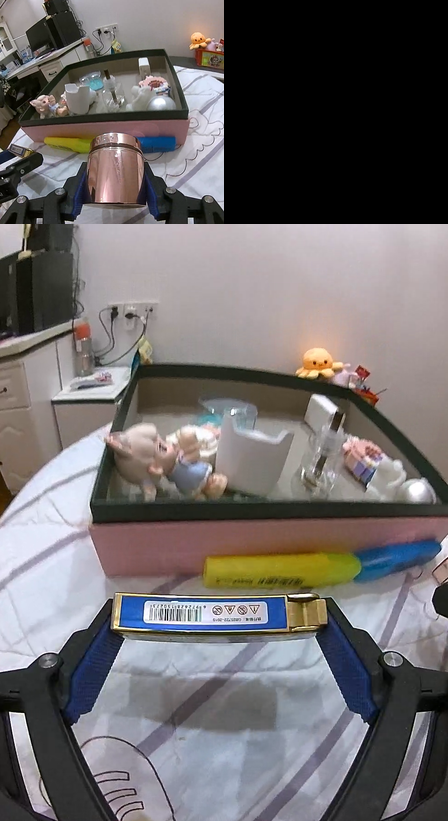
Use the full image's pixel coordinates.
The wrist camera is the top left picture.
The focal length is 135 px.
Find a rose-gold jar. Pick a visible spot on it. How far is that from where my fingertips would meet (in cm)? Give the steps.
Where the fingertips would meet: at (115, 169), depth ≈ 12.9 cm
Rose-gold jar: at (115, 170), depth ≈ 8.7 cm
Forward = object depth − fingertip depth = 8.7 − 12.9 = -4.2 cm
Right of the fingertips ≈ 0.0 cm
Down from the fingertips ≈ -1.1 cm
Straight-line distance = √(forward² + right² + down²) = √((-4.2)² + 0.0² + (-1.1)²) = 4.3 cm
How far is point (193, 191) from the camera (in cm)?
12.2
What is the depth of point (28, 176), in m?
0.192
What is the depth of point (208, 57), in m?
0.772
